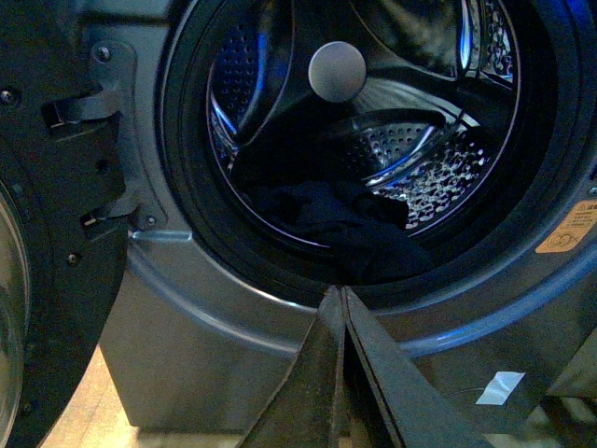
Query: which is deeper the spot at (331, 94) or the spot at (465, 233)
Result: The spot at (331, 94).
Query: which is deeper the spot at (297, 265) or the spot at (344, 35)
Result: The spot at (344, 35).
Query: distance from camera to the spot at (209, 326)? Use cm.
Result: 42 centimetres.
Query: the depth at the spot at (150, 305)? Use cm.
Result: 40 centimetres.
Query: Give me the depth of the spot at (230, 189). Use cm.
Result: 42 centimetres.
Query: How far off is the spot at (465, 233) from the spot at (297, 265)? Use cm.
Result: 19 centimetres.
